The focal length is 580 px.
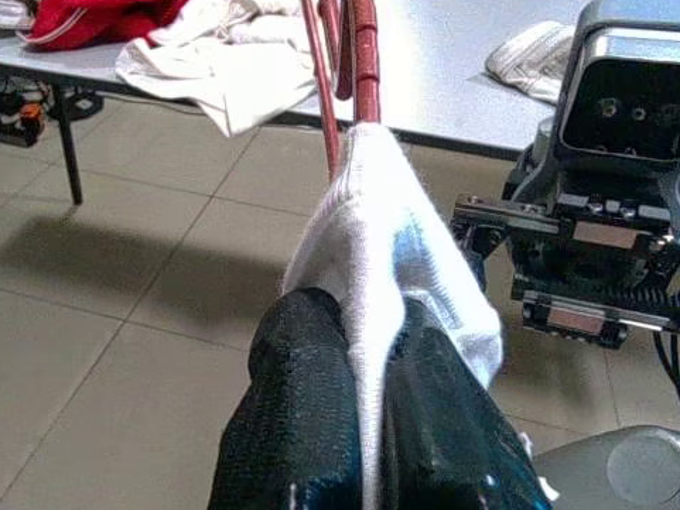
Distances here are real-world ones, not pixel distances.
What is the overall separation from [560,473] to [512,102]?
0.46 m

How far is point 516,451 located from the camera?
64mm

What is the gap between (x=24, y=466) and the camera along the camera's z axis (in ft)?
3.19

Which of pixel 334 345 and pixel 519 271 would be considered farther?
pixel 519 271

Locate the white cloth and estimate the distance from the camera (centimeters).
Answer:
(390, 273), 8.0 centimeters

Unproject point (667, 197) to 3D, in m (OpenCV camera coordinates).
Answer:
(0.108, -0.019, 0.197)

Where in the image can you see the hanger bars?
(361, 33)

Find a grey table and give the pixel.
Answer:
(438, 48)

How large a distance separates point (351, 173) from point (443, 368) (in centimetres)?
3.1

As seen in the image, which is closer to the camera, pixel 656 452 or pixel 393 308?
pixel 393 308

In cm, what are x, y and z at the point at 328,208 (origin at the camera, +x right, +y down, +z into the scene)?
(-0.2, -0.7, 8.4)

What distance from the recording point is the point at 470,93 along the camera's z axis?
75.6 cm

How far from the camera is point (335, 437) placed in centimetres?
6.0

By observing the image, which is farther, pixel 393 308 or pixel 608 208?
pixel 608 208

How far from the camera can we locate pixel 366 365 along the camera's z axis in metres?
0.07

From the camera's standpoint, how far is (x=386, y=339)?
73 mm

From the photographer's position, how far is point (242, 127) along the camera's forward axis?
0.66 m

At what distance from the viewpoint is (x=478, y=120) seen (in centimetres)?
70.4

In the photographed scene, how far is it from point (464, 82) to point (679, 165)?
0.62m

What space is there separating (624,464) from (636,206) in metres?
0.35
